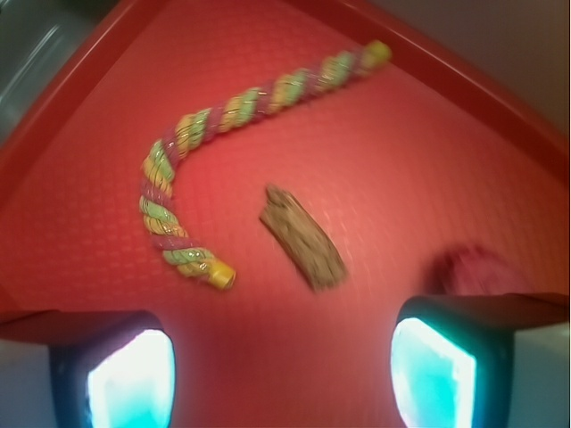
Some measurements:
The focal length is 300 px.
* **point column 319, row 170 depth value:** 0.173 meters
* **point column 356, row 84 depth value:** 0.181 meters
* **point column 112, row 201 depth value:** 0.171 meters
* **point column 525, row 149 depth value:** 0.173 meters
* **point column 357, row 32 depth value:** 0.182 meters
